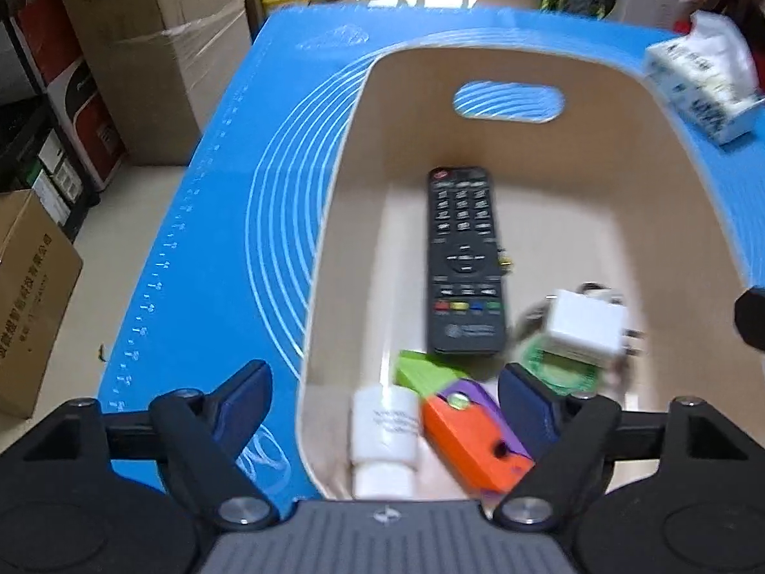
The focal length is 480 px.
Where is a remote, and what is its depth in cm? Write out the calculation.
Position in the image: (464, 268)
Edges: (427, 261), (498, 261)
Apparent size = 498 - 427 = 71 px
True size ≈ 4.7 cm
Distance from the camera = focal length × true size / apparent size = 480 × 4.7 / 71 = 31.8 cm
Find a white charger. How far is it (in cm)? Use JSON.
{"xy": [586, 329], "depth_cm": 25.8}
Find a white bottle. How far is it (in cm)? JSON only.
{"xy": [385, 414], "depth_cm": 24.2}
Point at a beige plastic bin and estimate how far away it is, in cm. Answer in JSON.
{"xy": [600, 189], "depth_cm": 36.1}
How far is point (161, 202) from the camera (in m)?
1.03
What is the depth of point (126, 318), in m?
0.32
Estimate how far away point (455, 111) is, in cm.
34.8
